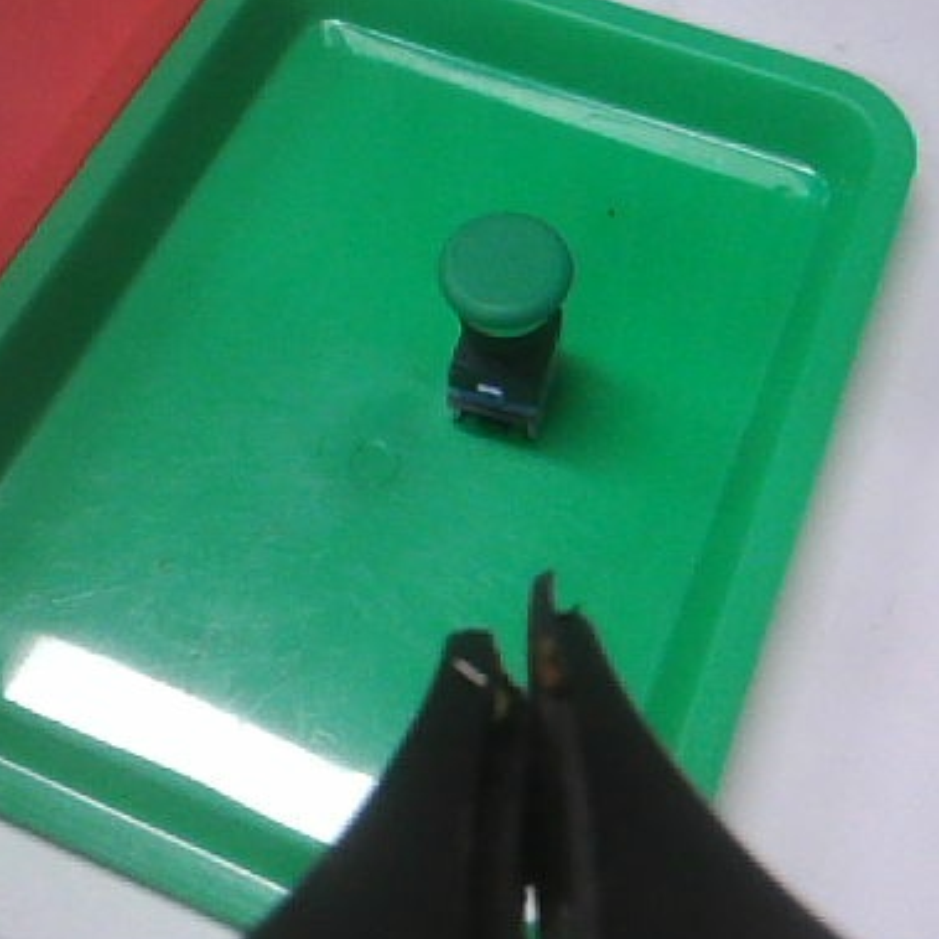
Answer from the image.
Q1. If a camera's view just spans the green tray at column 147, row 571, would the green button at column 504, row 261 at that same distance fit inside it too?
A1. yes

Q2. If x were measured rightward from the left edge, which of the green tray at column 147, row 571 and the image centre would have the higher x, the centre or the object?
A2. the centre

Q3. For a close-range photo scan at the same distance, which of the green tray at column 147, row 571 or the green button at column 504, row 261 would take more shots to cover completely?
A3. the green tray

